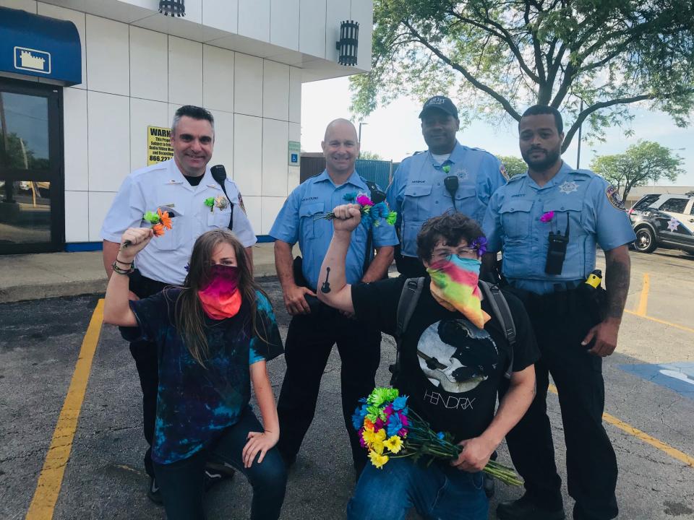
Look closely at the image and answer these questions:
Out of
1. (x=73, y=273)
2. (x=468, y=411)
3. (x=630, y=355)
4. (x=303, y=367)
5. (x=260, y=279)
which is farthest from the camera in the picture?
(x=260, y=279)

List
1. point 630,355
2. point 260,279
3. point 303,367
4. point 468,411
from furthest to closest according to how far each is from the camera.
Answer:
point 260,279
point 630,355
point 303,367
point 468,411

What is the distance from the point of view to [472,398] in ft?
6.61

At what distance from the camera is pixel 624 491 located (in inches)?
116

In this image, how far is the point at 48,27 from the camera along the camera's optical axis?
26.2ft

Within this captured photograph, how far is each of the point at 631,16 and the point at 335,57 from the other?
933 centimetres

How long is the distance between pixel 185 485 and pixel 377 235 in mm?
1652

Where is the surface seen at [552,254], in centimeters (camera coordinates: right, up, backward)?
(102, 3, -257)

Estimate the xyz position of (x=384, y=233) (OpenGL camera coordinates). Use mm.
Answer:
(219, 156, -3064)

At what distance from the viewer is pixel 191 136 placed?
2648mm

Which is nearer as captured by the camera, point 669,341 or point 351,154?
point 351,154

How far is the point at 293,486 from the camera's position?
2.86m

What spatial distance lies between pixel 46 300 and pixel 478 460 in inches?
242

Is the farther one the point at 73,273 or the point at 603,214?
the point at 73,273

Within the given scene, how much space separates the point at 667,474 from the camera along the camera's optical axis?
3158mm

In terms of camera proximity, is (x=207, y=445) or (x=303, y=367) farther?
(x=303, y=367)

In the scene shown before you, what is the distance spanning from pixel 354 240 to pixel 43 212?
783 centimetres

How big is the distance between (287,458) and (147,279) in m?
1.31

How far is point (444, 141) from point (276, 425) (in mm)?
2144

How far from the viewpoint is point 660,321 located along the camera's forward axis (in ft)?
24.0

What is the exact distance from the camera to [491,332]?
2.04 m

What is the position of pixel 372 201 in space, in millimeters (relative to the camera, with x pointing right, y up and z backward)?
(123, 278, -2486)

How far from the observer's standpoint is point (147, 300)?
217cm
